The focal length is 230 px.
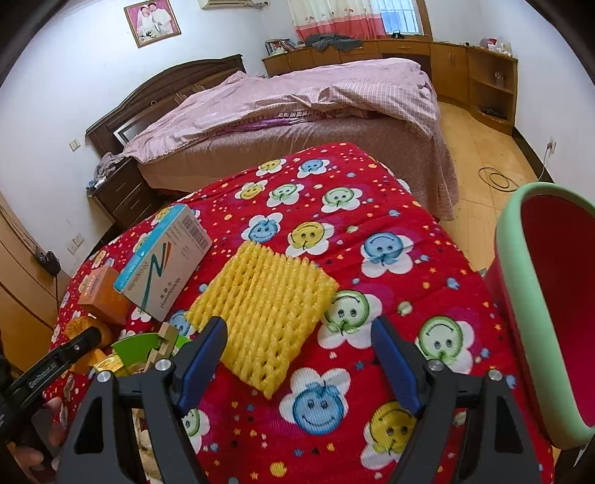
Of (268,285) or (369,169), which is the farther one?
(369,169)

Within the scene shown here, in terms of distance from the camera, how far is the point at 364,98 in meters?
0.542

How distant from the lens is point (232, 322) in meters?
0.127

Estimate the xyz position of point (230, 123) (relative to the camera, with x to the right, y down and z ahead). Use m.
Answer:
(-0.287, -0.514, 0.863)

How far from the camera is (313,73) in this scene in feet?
4.736

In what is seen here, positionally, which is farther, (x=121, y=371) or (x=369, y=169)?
(x=369, y=169)

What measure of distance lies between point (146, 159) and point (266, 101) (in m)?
1.041

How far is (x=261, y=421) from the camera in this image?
94 mm

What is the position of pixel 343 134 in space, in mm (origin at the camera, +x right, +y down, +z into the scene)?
(139, -329, 638)

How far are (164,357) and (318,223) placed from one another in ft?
0.508

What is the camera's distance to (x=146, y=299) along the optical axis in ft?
0.469

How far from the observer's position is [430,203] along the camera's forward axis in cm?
63.5

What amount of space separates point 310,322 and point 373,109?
2.120 ft

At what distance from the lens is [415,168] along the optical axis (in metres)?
0.592

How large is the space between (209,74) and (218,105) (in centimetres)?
114.1

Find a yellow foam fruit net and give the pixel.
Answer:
(264, 309)

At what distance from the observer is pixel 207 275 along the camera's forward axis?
7.07 inches

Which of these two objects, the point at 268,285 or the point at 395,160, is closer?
the point at 268,285
